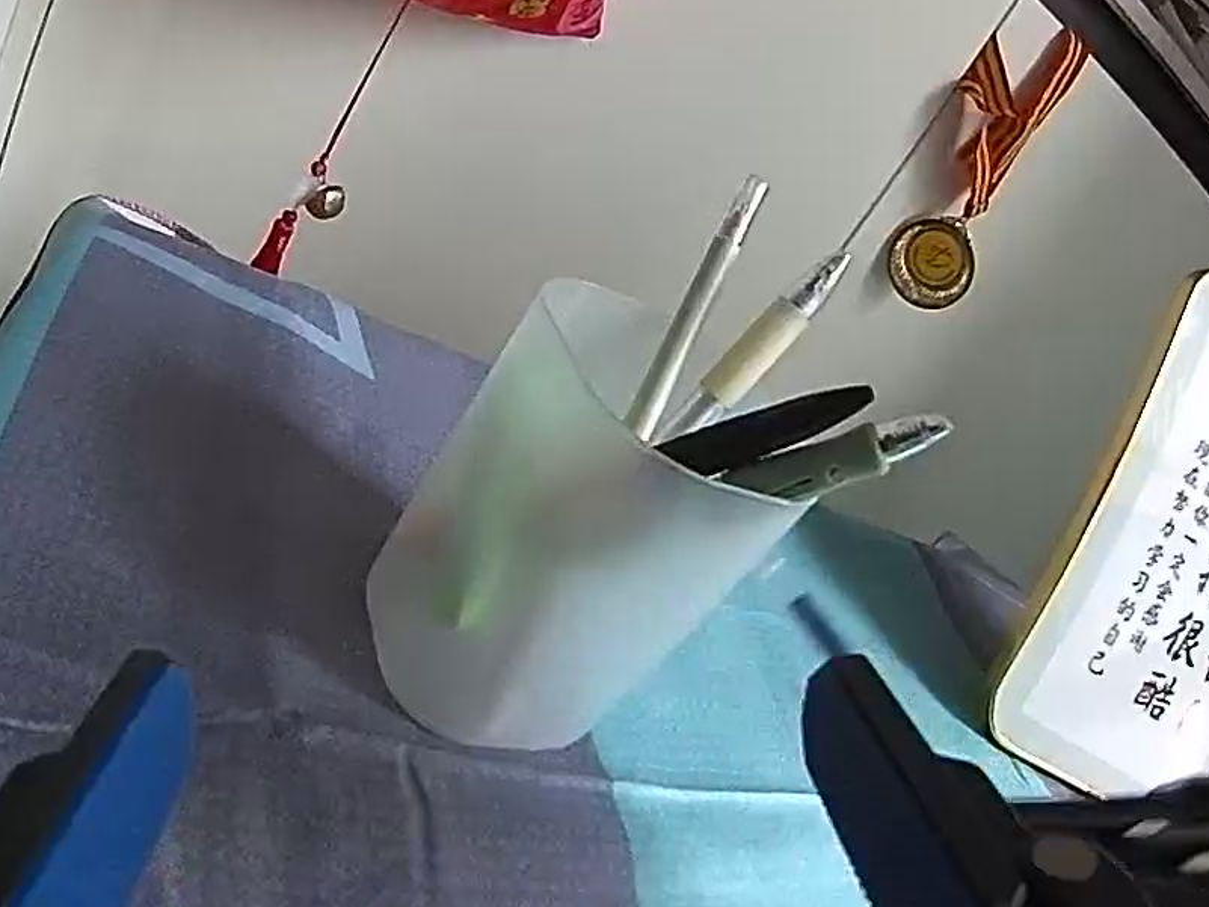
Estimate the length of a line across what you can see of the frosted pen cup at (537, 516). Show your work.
Physical span ≈ 6.9 cm
Edge pixels: (452, 435), (674, 646)
Span in the image = √((674 − 452)² + (646 − 435)²) = 306 px
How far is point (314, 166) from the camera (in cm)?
41.4
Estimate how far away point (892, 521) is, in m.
0.751
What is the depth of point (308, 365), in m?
0.302
